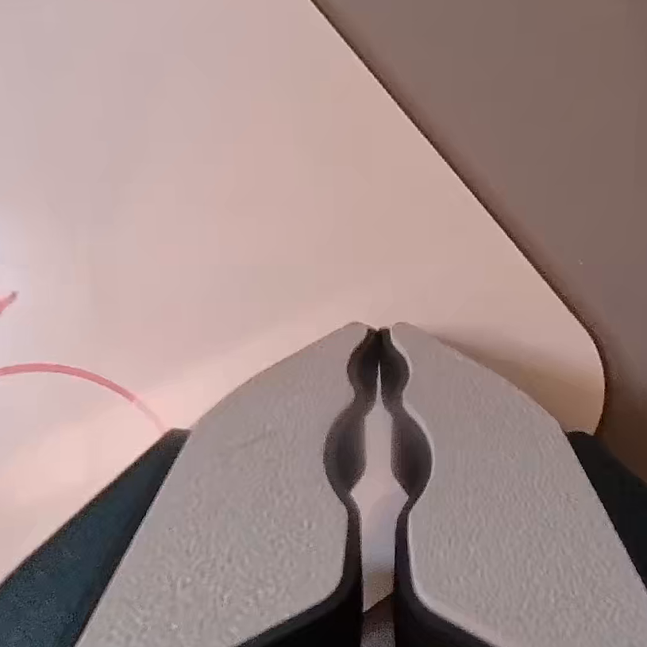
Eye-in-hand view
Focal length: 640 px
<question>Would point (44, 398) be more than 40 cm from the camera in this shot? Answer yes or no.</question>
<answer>No.</answer>
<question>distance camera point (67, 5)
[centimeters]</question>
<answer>19.7 cm.</answer>
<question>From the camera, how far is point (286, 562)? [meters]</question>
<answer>0.073 m.</answer>
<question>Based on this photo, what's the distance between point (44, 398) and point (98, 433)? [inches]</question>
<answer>0.8 in.</answer>
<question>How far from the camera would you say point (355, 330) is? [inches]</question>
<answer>4.8 in.</answer>
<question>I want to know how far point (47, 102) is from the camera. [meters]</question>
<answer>0.193 m.</answer>
